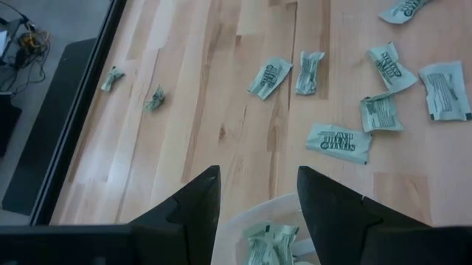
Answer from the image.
The green packet at (x=441, y=76) is positioned to the gripper's right.
Relative to where the jaws point in the wrist view, the green packet at (x=441, y=76) is three centimetres up.
The green packet at (x=441, y=76) lies ahead of the gripper tips, along the gripper axis, by fourteen centimetres.
